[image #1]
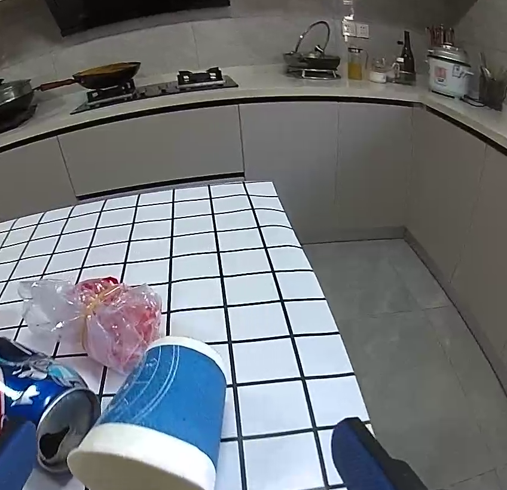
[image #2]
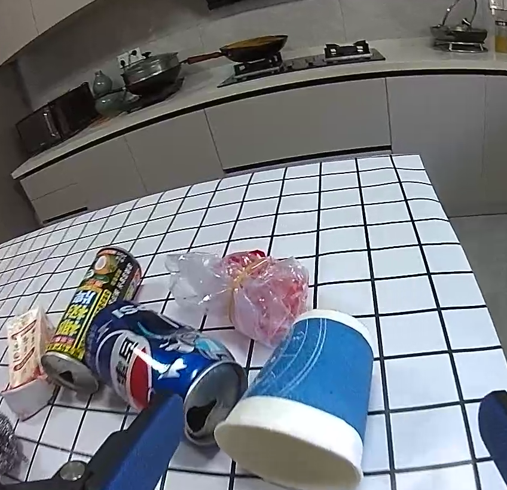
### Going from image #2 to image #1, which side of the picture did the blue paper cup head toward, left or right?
left

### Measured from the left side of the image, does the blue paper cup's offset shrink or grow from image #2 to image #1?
shrink

